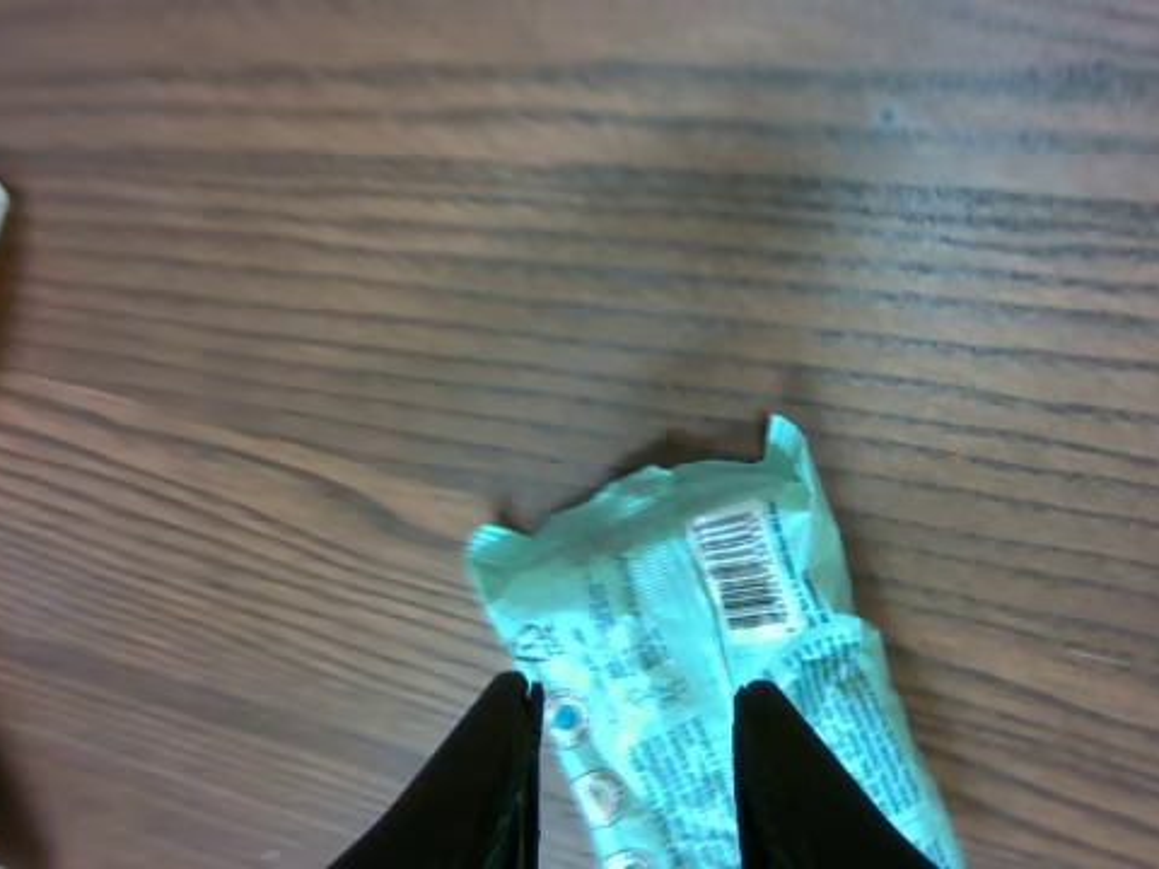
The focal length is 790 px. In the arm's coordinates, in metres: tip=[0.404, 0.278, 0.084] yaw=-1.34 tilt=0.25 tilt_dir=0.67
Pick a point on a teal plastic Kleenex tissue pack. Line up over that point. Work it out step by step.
Teal plastic Kleenex tissue pack: at (670, 599)
Going straight down, the gripper lands at: (697, 533)
Gap right in the image: about -0.006 m
Gap up in the image: about -0.015 m
Image right, in the arm's axes = (cos(yaw), sin(yaw)) = (cos(-1.34), sin(-1.34)) = (0.229, -0.973)
Image up, in the arm's axes = (-sin(yaw), cos(yaw)) = (0.973, 0.229)
Move = gap right * image right + gap up * image up = -0.006 * (0.229, -0.973) + (-0.015) * (0.973, 0.229) = (-0.016, 0.002) m
Target = tip + move = (0.404, 0.278) + (-0.016, 0.002) = (0.388, 0.280) m
Distance to move = sqrt((-0.016)^2 + 0.002^2) = 0.016 m
Lined up before moving (within 0.02 m)? 0.016 < 0.02, so yes
